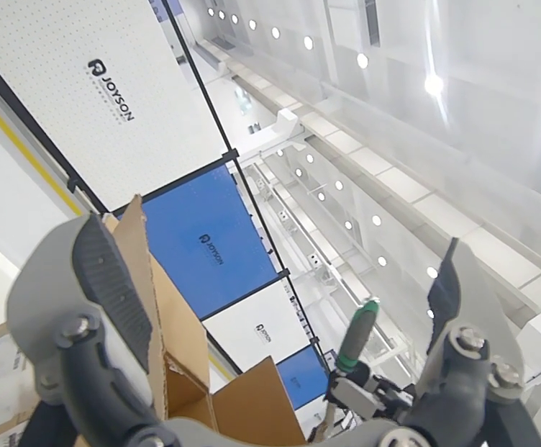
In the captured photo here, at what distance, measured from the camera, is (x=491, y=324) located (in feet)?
0.289

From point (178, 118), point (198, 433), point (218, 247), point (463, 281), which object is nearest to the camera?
point (198, 433)

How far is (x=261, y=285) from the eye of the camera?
3.539 metres

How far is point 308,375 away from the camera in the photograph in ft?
14.194

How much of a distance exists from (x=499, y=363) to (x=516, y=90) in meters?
5.589

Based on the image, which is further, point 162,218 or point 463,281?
point 162,218

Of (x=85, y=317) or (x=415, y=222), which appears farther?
(x=415, y=222)

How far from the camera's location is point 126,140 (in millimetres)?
2338

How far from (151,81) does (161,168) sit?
0.606 metres

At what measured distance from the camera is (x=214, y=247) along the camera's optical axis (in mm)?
3079

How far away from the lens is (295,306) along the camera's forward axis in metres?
3.902

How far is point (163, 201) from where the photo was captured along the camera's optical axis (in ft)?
8.761

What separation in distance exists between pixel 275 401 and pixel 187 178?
90.77 inches

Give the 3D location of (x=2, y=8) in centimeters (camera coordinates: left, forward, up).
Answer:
(145.8, 179.5, 116.6)

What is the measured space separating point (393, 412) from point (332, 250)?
7588 mm

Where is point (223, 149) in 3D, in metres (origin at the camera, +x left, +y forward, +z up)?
(0.358, 2.647, 0.570)

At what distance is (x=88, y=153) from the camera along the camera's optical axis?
229.0cm
